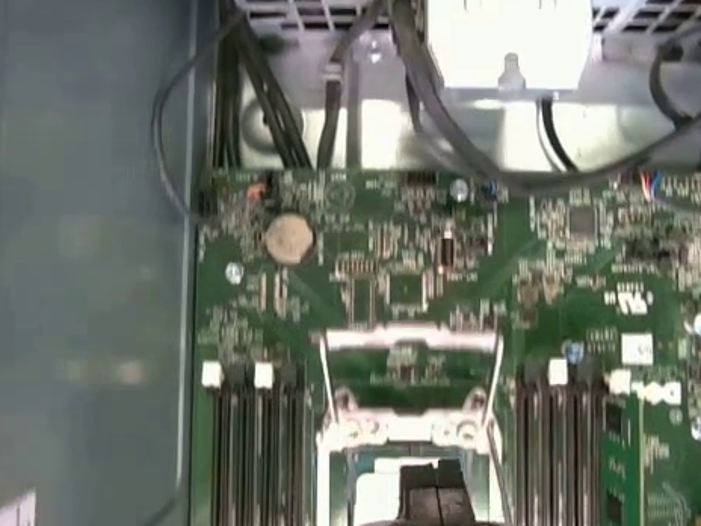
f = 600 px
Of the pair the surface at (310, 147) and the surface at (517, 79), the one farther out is the surface at (310, 147).
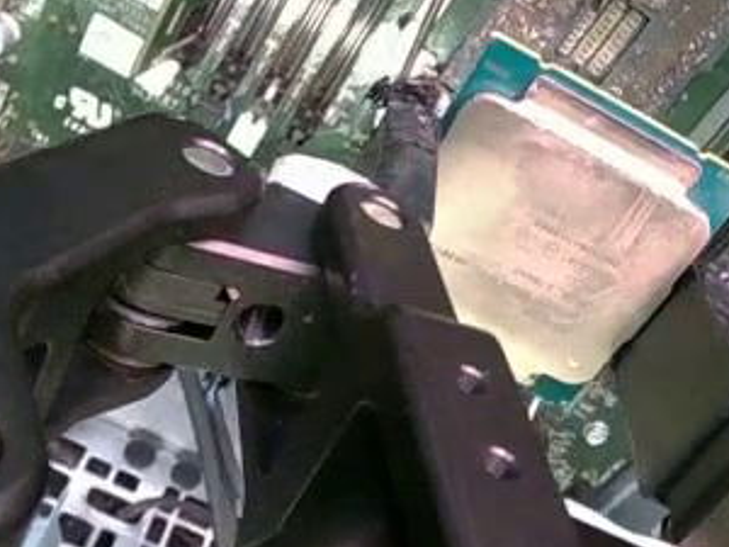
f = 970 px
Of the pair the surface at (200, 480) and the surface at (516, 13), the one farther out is the surface at (200, 480).
